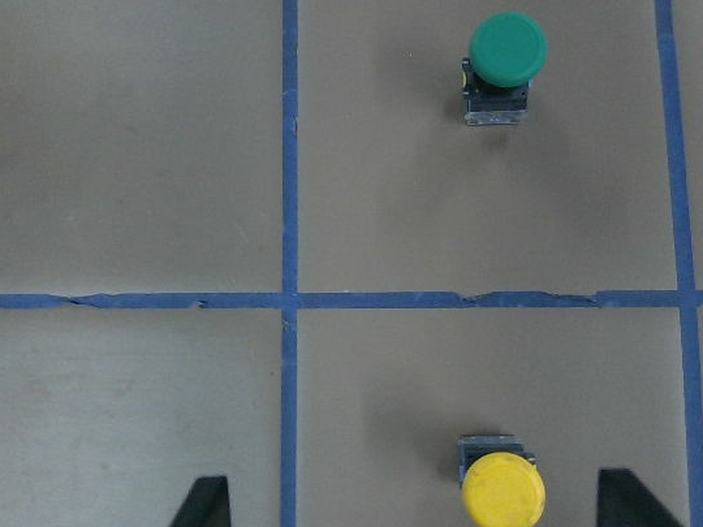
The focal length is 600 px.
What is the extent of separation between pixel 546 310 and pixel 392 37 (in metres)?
0.199

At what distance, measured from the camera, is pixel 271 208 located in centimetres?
38.8

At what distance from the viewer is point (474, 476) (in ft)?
0.917

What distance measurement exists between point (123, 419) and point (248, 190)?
6.57 inches

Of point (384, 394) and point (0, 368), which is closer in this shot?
point (384, 394)

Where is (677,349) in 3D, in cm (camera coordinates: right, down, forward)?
(19.0, 5.0, 34.4)

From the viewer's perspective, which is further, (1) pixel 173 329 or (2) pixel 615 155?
(1) pixel 173 329

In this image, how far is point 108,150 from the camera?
408 mm

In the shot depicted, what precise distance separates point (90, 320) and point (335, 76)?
226 millimetres

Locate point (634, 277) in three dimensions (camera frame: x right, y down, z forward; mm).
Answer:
(168, 8, 352)

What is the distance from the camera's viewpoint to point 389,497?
36.1 centimetres

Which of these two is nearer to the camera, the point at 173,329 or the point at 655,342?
the point at 655,342

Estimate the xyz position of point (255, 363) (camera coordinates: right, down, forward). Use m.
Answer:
(-0.060, 0.063, 0.380)

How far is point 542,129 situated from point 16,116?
1.157 ft

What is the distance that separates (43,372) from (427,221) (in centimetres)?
26.8

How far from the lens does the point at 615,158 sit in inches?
14.19

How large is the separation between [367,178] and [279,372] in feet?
0.440

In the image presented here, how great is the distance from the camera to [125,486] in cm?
38.4

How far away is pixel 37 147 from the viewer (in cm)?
41.6

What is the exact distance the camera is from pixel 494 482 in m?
0.276

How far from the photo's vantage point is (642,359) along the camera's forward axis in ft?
1.138
